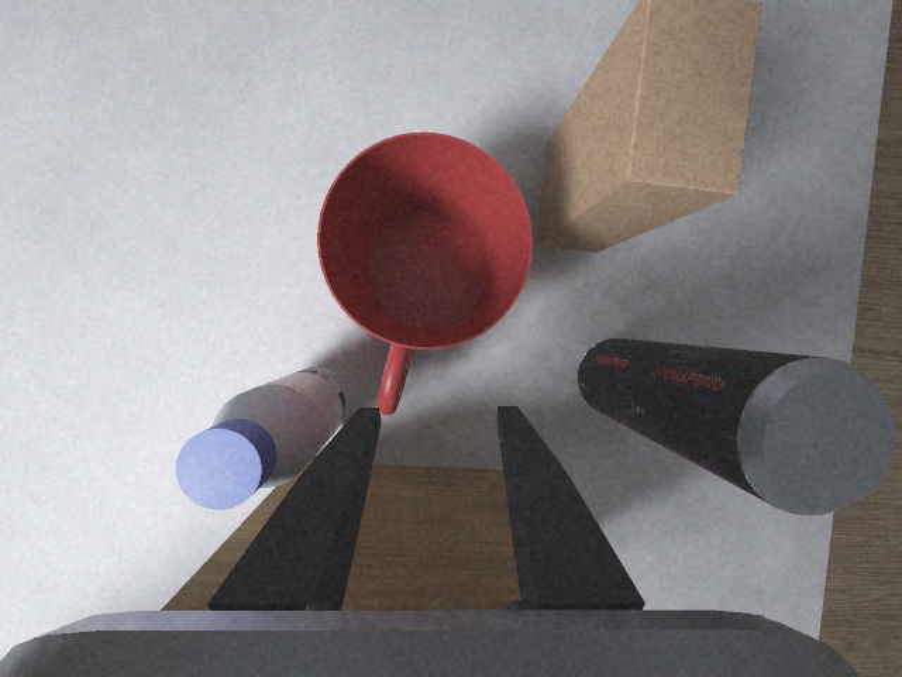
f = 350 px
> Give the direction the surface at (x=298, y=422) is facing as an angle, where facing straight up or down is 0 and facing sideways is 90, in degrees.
65
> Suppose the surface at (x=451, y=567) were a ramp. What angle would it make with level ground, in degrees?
90
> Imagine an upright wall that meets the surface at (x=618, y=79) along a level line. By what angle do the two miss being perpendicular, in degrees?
90
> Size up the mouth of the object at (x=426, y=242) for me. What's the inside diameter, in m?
0.090
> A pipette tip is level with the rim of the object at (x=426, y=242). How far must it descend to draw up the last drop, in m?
0.083
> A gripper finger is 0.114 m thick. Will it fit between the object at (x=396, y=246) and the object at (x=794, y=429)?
No.
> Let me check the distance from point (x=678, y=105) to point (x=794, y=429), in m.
0.116
